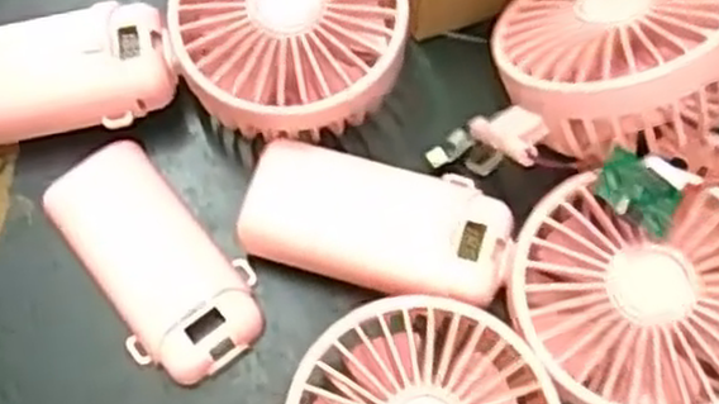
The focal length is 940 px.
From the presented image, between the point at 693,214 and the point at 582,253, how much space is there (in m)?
0.040

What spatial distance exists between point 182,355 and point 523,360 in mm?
120

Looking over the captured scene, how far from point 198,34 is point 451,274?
0.127 meters

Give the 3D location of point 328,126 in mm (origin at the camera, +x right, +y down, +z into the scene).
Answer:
(-12, -29, 356)

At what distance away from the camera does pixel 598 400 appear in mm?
307

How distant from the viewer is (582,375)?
1.015 ft

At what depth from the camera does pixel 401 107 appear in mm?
379

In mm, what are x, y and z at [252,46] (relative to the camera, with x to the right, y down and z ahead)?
(-40, -57, 346)

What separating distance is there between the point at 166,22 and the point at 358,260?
11.9 centimetres

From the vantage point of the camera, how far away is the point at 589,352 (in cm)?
31.1

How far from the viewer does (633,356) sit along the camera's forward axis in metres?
0.312

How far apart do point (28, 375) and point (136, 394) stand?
0.135ft

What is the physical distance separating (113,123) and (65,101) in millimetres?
19

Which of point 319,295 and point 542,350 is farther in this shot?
point 319,295

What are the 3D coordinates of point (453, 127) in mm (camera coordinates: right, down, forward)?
(37, -30, 376)

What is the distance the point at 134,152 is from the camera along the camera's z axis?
0.364 meters

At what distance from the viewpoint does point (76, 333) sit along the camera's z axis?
1.139ft

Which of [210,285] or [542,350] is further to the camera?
[210,285]

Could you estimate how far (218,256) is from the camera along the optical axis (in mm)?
352

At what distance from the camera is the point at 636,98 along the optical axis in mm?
315

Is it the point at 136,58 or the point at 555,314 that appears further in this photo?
the point at 136,58
